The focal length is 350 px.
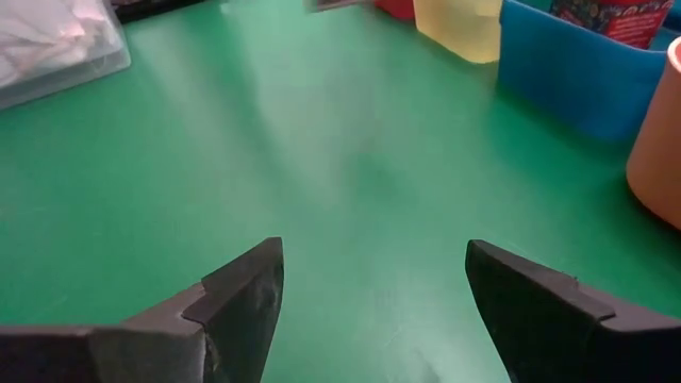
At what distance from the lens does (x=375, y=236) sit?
0.673 feet

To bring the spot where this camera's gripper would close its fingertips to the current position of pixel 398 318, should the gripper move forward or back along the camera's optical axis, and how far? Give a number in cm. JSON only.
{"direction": "forward", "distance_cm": 6.2}

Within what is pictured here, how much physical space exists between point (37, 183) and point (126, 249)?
0.435ft

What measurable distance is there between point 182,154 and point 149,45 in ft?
0.84

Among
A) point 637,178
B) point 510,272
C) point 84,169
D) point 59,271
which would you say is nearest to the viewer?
point 510,272

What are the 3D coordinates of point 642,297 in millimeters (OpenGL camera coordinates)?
(141, -50, -163)

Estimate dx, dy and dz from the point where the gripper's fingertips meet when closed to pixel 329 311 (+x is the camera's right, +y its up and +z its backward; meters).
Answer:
(-0.019, -0.042, -0.069)

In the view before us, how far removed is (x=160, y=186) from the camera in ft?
0.85

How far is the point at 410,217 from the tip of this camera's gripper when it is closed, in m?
0.11

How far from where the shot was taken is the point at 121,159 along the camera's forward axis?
0.946ft

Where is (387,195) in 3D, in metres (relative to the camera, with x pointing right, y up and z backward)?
(0.027, -0.001, -0.225)

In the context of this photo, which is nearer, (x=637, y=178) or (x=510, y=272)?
(x=510, y=272)

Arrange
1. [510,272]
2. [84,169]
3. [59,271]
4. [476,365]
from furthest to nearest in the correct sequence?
[84,169]
[59,271]
[476,365]
[510,272]

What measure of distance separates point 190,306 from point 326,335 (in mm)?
121

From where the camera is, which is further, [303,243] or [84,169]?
[84,169]

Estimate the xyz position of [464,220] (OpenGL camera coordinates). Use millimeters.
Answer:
(70, -16, -204)

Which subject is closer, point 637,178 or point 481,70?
point 637,178

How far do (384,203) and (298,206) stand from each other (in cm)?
5.7

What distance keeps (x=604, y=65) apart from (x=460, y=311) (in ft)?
0.56

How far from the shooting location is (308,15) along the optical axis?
442 mm

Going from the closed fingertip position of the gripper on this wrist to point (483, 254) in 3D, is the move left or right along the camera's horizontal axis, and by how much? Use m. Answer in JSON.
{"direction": "right", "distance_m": 0.028}

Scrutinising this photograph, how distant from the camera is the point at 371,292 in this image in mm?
182

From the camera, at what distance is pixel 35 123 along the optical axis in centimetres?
34.4

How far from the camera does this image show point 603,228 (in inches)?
7.46

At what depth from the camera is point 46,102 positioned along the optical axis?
37.1 cm

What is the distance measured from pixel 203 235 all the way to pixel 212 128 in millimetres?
118

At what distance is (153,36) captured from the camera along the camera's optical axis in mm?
458
